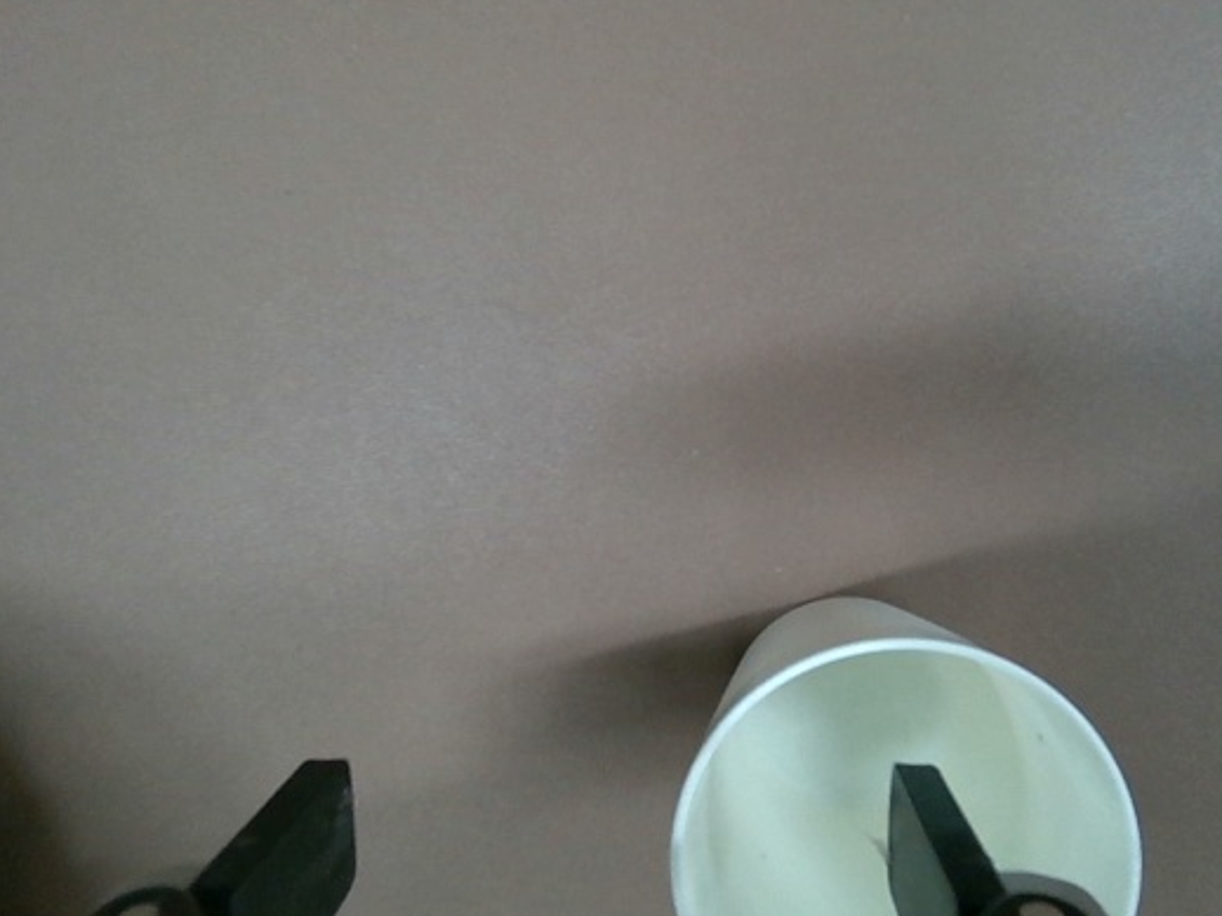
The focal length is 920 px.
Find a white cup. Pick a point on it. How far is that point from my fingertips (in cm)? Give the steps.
Where the fingertips would meet: pixel (621, 814), depth: about 16.4 cm
White cup: pixel (851, 688), depth: about 23.1 cm
Ahead = object depth - fingertip depth = 23.1 - 16.4 = 6.7 cm
Right of the fingertips: about 5.4 cm
Down from the fingertips: about -0.7 cm
Straight-line distance = sqrt(ahead^2 + right^2 + down^2) = sqrt(6.7^2 + 5.4^2 + (-0.7)^2) = 8.6 cm
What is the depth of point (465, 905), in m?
0.243
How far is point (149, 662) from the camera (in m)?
0.243
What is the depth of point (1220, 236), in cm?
22.1
